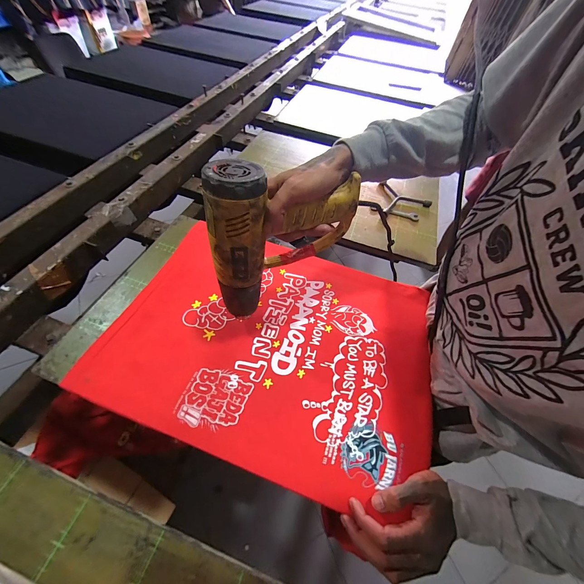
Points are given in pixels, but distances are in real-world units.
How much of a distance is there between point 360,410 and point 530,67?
0.455m

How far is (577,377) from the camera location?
206mm

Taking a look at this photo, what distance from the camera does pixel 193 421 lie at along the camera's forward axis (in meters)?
0.370

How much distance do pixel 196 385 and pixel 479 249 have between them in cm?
43.6

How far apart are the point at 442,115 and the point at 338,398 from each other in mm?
419

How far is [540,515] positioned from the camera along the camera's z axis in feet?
0.902

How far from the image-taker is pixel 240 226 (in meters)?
0.289

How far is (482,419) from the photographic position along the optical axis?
12.55 inches

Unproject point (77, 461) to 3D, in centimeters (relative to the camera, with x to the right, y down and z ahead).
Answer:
(-67.3, 53.2, 80.0)

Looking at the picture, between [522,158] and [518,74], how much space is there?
0.092 metres

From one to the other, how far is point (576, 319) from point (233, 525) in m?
1.223

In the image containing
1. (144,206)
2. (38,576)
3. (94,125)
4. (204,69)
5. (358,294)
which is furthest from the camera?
(204,69)

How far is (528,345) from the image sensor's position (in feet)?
0.802

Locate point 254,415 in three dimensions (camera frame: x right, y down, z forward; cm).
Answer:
(-5.7, 18.6, 38.3)

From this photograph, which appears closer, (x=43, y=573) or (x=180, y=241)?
(x=43, y=573)

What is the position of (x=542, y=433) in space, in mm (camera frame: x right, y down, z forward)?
(279, 157, 283)

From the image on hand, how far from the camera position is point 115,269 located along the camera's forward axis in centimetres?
100.4

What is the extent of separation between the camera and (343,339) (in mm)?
461

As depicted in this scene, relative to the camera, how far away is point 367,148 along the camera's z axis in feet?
1.010

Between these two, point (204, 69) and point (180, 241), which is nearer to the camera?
point (180, 241)

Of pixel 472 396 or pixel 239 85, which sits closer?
pixel 472 396

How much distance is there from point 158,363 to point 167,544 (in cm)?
22.3

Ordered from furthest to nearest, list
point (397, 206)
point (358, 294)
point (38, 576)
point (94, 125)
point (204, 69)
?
point (204, 69) → point (94, 125) → point (397, 206) → point (358, 294) → point (38, 576)
